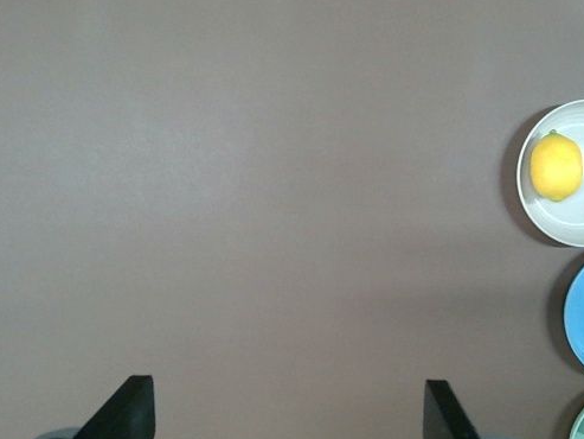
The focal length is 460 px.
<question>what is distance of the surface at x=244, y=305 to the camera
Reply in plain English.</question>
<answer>Estimated at 63.7 centimetres.</answer>
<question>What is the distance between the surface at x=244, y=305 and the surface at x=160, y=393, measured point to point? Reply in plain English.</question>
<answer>Roughly 17.2 centimetres.</answer>
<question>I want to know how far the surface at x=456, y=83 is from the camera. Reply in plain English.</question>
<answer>Roughly 61.4 centimetres from the viewpoint.</answer>
